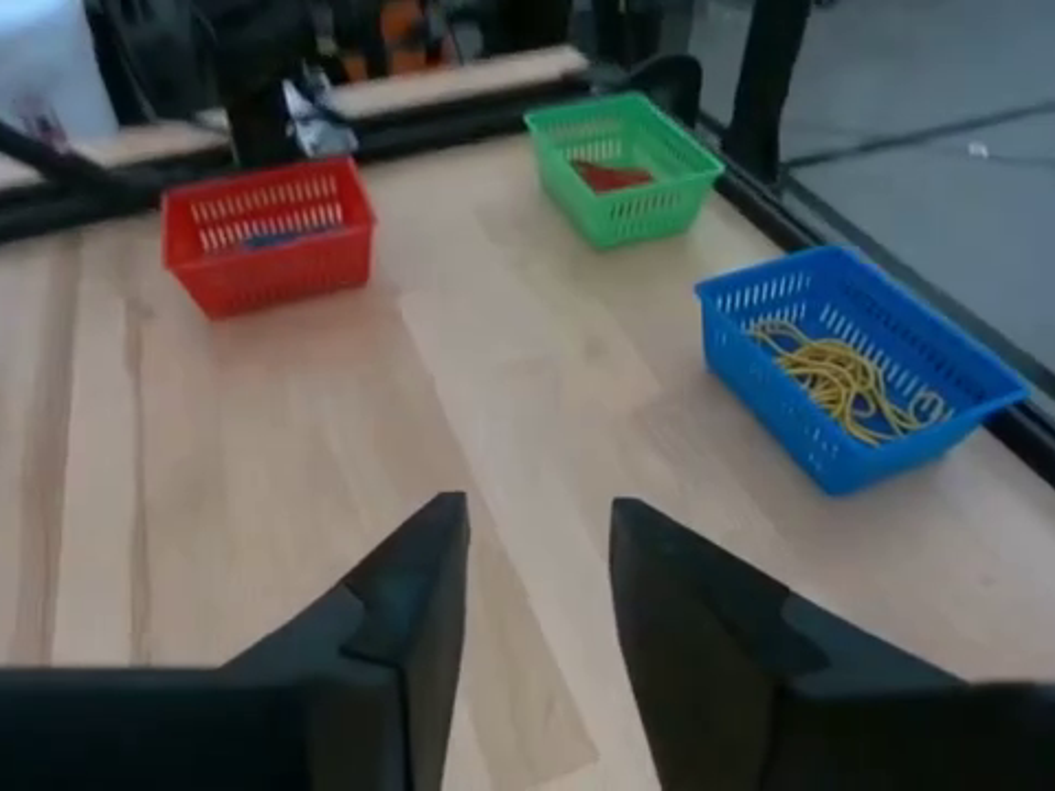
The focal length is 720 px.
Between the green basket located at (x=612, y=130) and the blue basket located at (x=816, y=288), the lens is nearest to the blue basket.
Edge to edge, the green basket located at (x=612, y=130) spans 5.2 inches.
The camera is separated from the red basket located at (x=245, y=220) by 23.0 inches.
